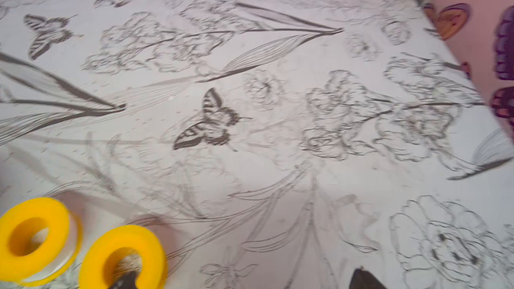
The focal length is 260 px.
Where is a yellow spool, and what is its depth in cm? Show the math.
Position in the image: (21, 262)
Opposite edges: (2, 216), (61, 274)
Apparent size = √((61 - 2)² + (274 - 216)²) = 83 px
Actual size ≈ 6.2 cm
Distance from the camera = focal length · actual size / apparent size = 260 · 6.2 / 83 = 19.4 cm
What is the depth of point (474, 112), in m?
0.33
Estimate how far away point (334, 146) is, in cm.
29.2
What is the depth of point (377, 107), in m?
0.33
